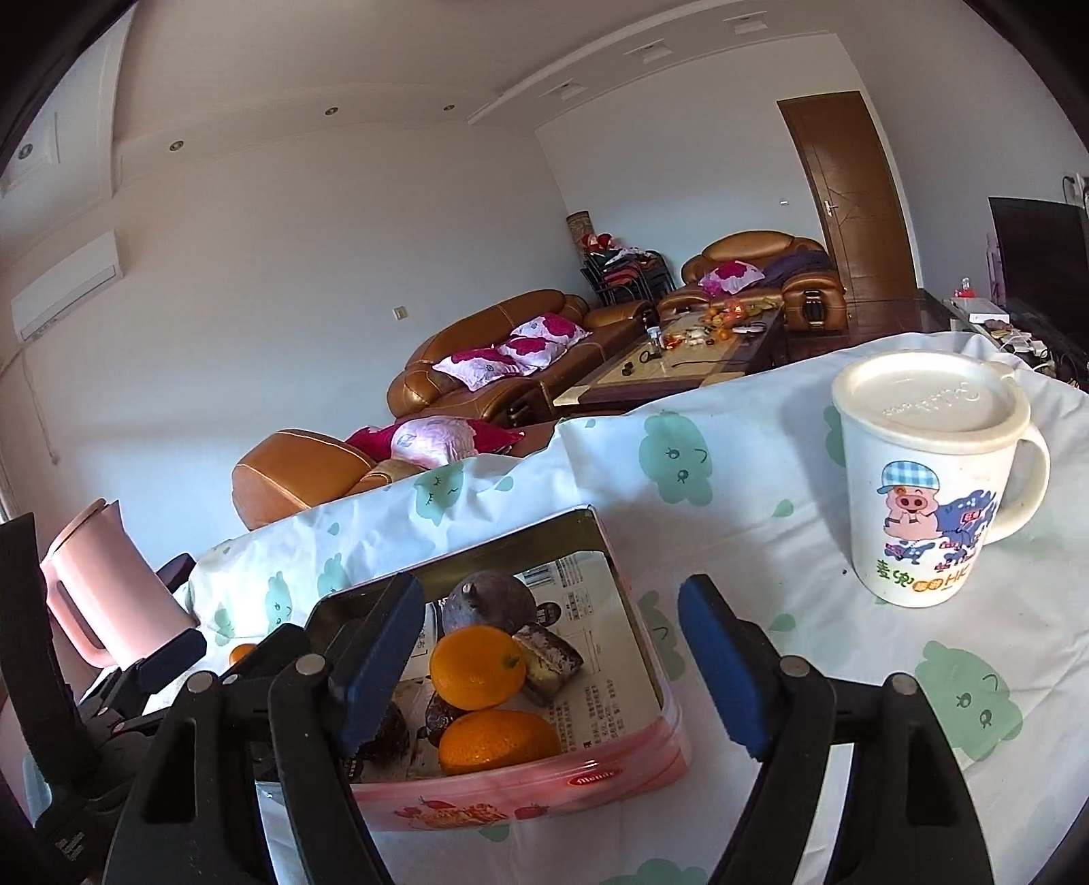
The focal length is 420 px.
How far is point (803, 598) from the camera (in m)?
0.172
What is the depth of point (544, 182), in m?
3.833
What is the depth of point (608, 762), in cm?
10.8
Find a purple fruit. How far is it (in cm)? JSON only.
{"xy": [489, 597], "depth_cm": 19.7}
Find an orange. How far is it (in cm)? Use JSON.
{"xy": [478, 668], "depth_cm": 14.0}
